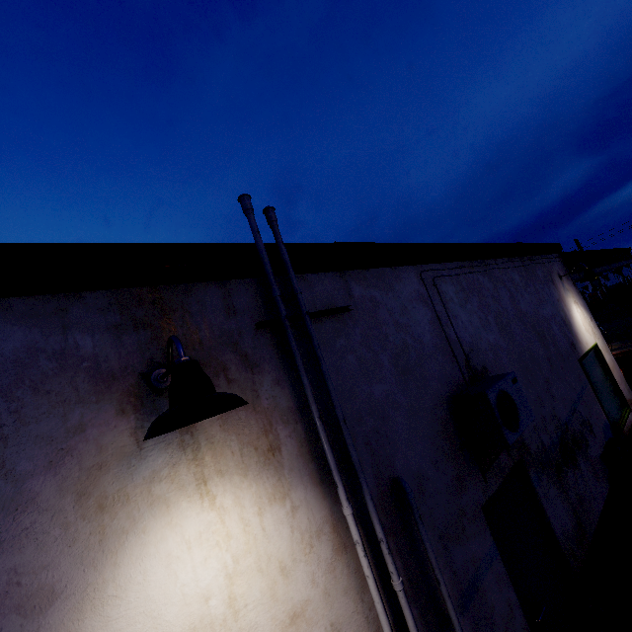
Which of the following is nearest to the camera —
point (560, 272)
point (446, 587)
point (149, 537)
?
point (149, 537)

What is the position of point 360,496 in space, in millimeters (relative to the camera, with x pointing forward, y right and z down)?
(2371, 337, 1352)

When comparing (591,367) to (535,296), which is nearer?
(535,296)

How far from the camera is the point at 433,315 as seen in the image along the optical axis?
3.78 meters

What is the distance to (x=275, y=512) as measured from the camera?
1.98 metres

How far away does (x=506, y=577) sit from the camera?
9.70 feet

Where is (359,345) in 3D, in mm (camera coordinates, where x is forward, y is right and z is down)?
(2914, 405, 269)

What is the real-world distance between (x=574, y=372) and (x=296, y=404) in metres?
6.02

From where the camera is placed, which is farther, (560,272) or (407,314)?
(560,272)

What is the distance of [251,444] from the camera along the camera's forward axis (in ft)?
6.70

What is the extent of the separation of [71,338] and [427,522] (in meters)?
2.92

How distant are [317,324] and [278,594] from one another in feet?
5.88

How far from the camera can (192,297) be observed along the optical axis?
215cm

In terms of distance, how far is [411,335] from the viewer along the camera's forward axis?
3406mm

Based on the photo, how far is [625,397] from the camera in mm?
7125

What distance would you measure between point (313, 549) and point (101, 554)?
3.94 ft

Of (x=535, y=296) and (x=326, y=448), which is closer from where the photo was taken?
(x=326, y=448)

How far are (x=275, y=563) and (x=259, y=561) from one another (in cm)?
11

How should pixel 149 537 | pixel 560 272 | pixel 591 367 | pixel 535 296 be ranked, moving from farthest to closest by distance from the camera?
pixel 560 272, pixel 591 367, pixel 535 296, pixel 149 537

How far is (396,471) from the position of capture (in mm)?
2646

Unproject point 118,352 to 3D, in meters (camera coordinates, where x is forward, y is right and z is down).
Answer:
(1.80, -1.12, 0.21)

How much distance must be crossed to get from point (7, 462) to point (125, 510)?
56cm

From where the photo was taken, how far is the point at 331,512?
219 centimetres
